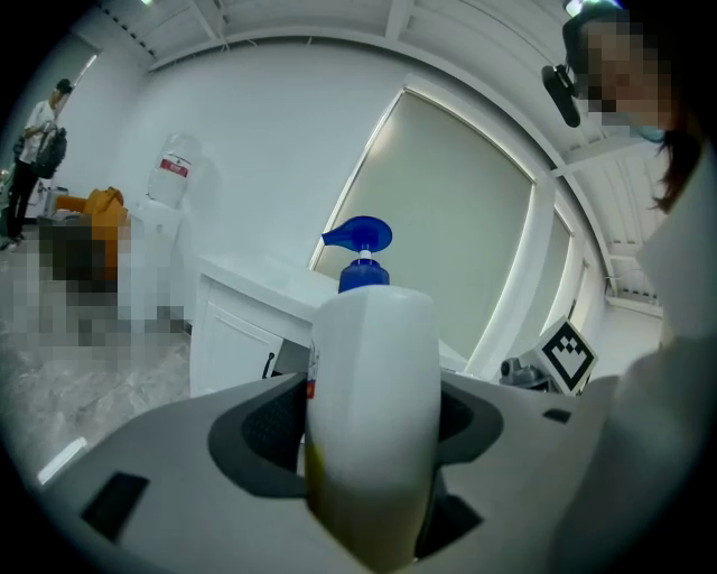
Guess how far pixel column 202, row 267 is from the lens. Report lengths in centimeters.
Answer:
~40.9 centimeters.
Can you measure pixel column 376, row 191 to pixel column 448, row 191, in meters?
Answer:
~0.581 meters.
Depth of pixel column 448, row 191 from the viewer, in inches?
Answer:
~44.2 inches.
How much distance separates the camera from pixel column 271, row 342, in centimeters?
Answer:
~49.2 centimeters.
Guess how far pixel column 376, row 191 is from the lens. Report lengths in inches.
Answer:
~42.4 inches.
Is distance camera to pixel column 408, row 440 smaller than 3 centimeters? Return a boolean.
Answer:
False
